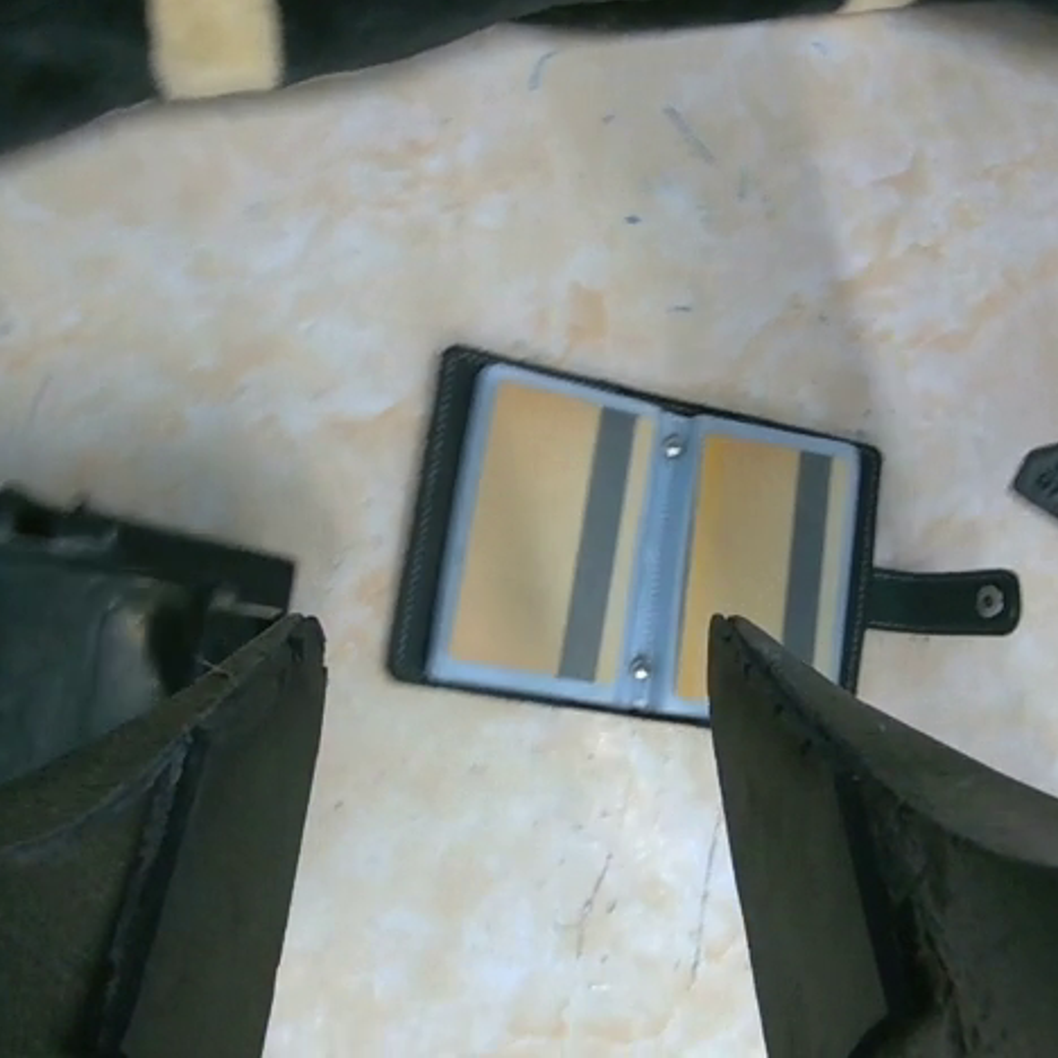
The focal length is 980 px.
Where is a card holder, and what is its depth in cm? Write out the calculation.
Location: (634, 514)
Edges: (416, 510), (1014, 619)
Span in the image = √((1014 - 416)² + (619 - 510)²) = 608 px
True span ≈ 19.0 cm
Distance = focal length × true span / span in the image = 980 × 19.0 / 608 = 30.6 cm
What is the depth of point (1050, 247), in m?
0.37
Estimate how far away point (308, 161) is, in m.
0.30
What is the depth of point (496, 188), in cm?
31.6
